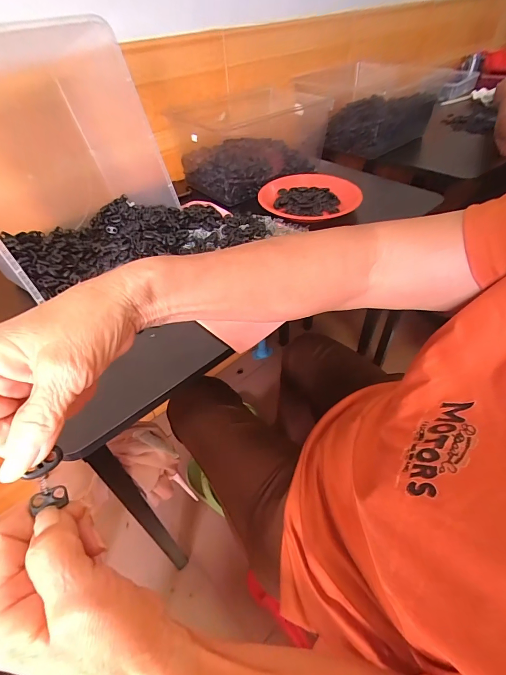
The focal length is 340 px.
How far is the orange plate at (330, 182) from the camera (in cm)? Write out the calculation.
Opposite edges: (258, 202), (362, 192)
Real size ≈ 20.4 cm
Size in the image = sqrt((362 - 258)^2 + (202 - 192)^2) = 104 px
Distance = focal length * real size / size in the image = 340 * 20.4 / 104 = 66.7 cm
